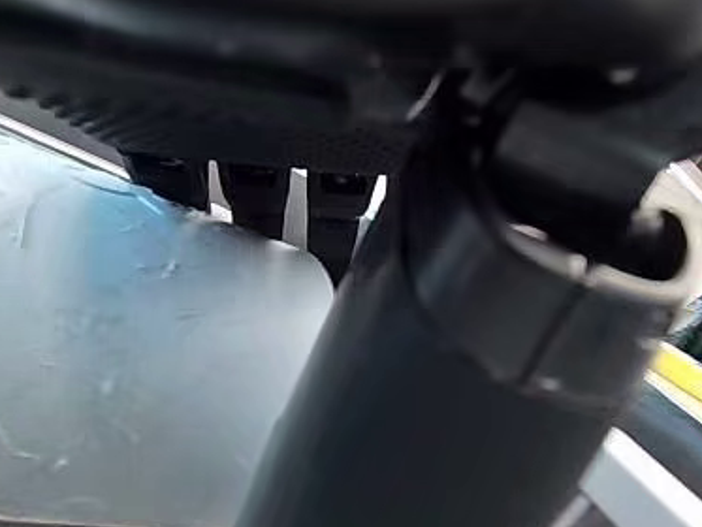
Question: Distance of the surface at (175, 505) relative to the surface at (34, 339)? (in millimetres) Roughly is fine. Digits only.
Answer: 39

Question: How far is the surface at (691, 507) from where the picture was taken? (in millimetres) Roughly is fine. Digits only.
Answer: 191

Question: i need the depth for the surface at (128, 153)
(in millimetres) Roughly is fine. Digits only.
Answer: 93

